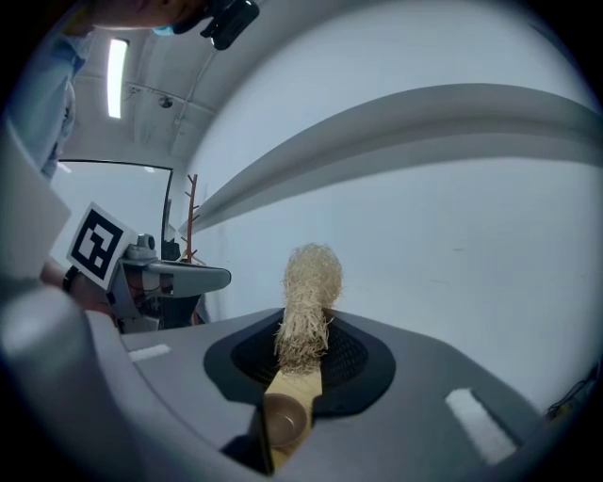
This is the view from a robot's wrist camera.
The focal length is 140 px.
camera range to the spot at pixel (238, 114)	32.4 in
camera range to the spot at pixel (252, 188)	34.0 in
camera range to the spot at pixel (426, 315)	11.1 in
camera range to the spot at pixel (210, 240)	51.9 in
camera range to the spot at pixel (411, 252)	13.1 in
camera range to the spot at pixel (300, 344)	3.1 in
